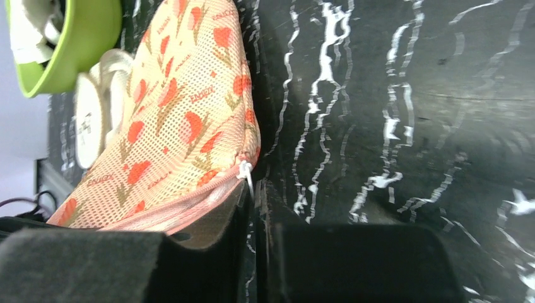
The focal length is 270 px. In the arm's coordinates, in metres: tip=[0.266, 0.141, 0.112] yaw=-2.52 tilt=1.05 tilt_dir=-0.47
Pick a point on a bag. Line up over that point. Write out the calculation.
Bag: at (183, 113)
Going straight down, the gripper lands at: (328, 174)
Gap right in the picture ≈ -0.096 m
Gap up in the picture ≈ 0.050 m
Picture right, in the arm's axes = (cos(yaw), sin(yaw)) = (cos(-2.52), sin(-2.52)) = (-0.813, -0.582)
Picture up, in the arm's axes = (-sin(yaw), cos(yaw)) = (0.582, -0.813)
Move = gap right × picture right + gap up × picture up = -0.096 × (-0.813, -0.582) + 0.050 × (0.582, -0.813) = (0.107, 0.015) m
New position = tip + move = (0.266, 0.141) + (0.107, 0.015) = (0.373, 0.156) m
Distance to move = √(0.107² + 0.015²) = 0.108 m
Lined up before the move (within 0.02 m)? 0.108 ≥ 0.02, so no
